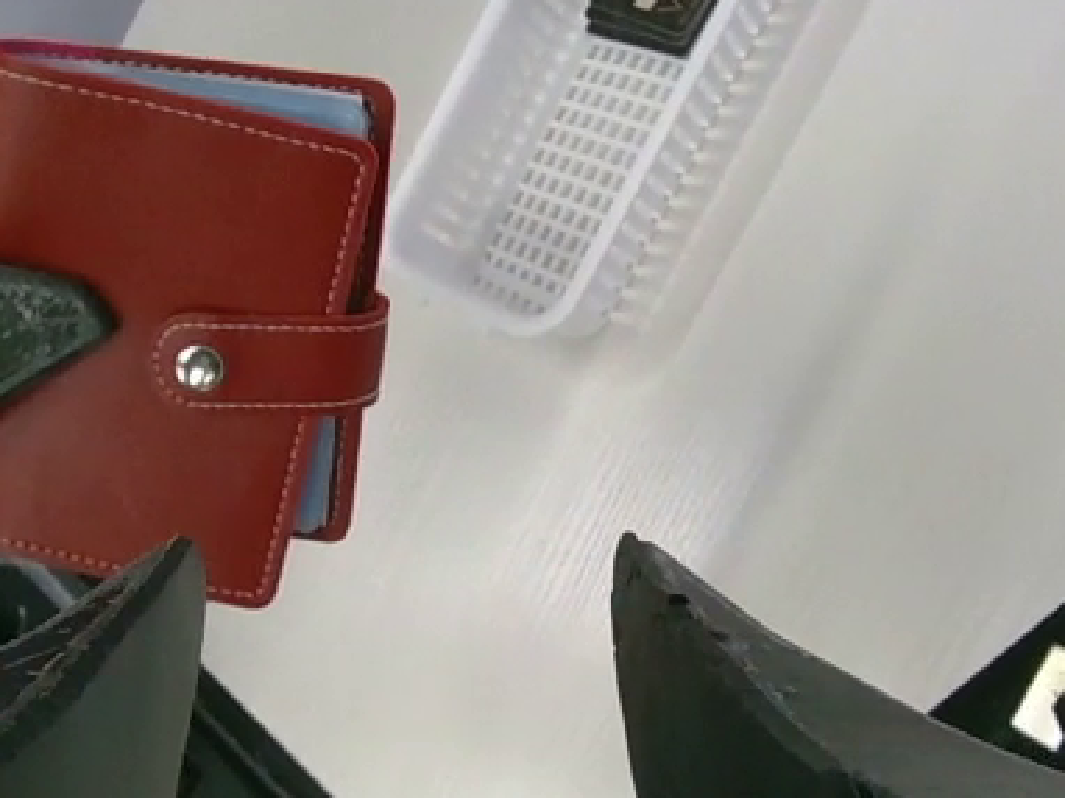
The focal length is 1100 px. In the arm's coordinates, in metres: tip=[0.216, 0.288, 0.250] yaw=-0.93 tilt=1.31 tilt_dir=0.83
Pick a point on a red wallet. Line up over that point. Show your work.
Red wallet: at (202, 191)
Spot straight below the gripper: (873, 715)
Gap right in the image ~ -0.049 m
Gap up in the image ~ 0.078 m
Image right, in the arm's axes = (cos(yaw), sin(yaw)) = (cos(-0.93), sin(-0.93)) = (0.598, -0.802)
Image up, in the arm's axes = (-sin(yaw), cos(yaw)) = (0.802, 0.598)
Move = gap right * image right + gap up * image up = -0.049 * (0.598, -0.802) + 0.078 * (0.802, 0.598) = (0.033, 0.086) m
Goal = tip + move = (0.216, 0.288) + (0.033, 0.086) = (0.249, 0.374) m
Length of the move = sqrt(0.033**2 + 0.086**2) = 0.092 m
Lined up already (within 0.02 m)? 0.092 >= 0.02, so no
